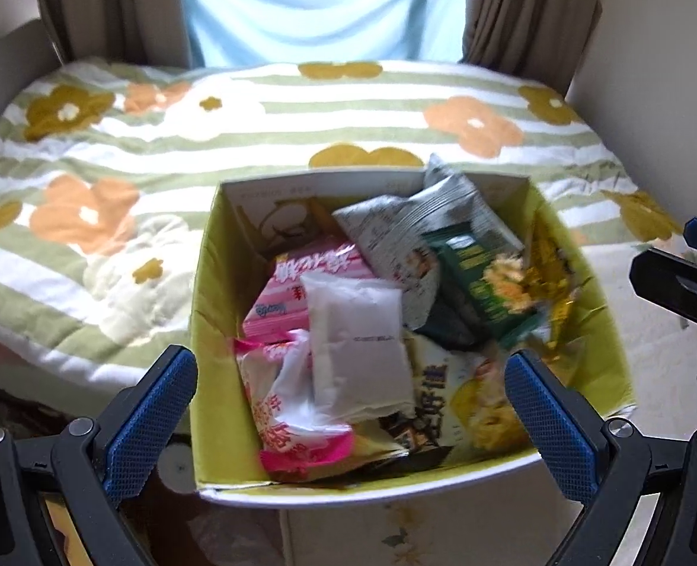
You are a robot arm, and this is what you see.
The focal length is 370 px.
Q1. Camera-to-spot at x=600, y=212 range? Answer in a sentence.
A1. It's roughly 26.9 inches from the lens.

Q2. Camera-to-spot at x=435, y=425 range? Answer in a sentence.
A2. It's roughly 10.4 inches from the lens.

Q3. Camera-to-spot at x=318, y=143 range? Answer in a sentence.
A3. It's roughly 31.8 inches from the lens.

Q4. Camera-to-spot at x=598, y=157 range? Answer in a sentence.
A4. It's roughly 33.2 inches from the lens.

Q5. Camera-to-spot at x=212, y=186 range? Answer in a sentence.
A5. It's roughly 28.1 inches from the lens.

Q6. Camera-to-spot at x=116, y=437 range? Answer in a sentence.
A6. It's roughly 2.7 inches from the lens.

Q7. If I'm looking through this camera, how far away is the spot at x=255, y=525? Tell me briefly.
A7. About 10.5 inches.

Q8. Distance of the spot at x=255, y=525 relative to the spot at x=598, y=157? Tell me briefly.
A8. 45.4 inches or so.

